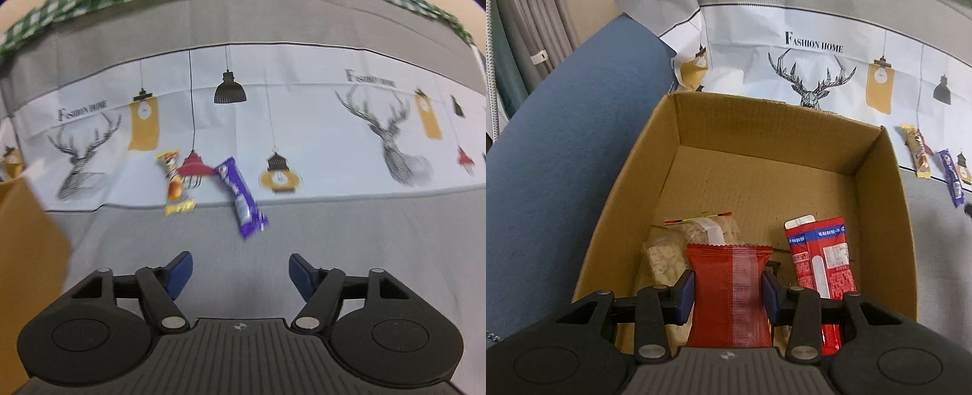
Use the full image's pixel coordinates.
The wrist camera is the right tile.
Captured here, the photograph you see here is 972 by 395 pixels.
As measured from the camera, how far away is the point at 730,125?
0.32 meters

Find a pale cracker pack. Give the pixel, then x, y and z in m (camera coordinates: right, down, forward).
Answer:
[664,262], at (-0.066, 0.067, 0.252)

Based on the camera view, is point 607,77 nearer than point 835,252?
No

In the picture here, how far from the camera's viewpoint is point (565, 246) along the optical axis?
0.20 m

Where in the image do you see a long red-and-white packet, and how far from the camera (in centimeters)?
(822, 259), 23.3 centimeters

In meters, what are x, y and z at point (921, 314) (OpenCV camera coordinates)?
(0.270, 0.159, 0.259)

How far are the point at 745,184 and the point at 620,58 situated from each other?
0.27 m

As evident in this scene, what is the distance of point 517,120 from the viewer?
0.761 feet

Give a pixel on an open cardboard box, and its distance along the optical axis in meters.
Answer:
(882, 204), 0.258 meters

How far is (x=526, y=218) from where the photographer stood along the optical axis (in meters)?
0.18

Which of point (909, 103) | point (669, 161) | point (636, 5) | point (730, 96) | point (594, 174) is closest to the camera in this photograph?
point (594, 174)

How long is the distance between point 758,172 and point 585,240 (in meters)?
0.23

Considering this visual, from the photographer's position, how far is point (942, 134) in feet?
1.34

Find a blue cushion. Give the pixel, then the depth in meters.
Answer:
(552, 155), 0.222 meters

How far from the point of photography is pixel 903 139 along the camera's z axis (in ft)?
1.37

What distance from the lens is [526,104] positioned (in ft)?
0.82

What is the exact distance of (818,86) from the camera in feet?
1.53

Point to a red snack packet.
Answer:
[729, 294]

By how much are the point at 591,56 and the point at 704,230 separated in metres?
0.32

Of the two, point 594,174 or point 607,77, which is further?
point 607,77

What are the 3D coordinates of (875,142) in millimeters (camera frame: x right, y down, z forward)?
(183, -71, 282)

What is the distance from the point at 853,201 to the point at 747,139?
0.547 ft
